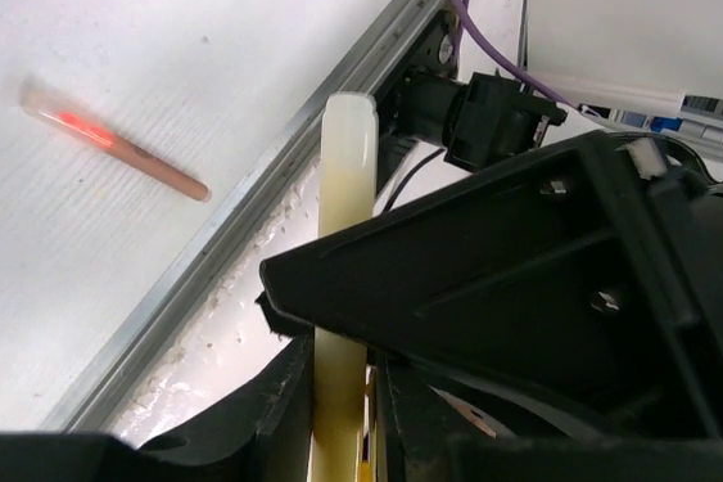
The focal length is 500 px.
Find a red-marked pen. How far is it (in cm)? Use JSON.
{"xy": [40, 102], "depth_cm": 21.7}
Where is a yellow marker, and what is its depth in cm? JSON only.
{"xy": [348, 121], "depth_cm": 12.5}
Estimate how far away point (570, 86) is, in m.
0.758
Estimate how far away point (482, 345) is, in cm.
12.0
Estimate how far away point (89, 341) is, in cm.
29.5
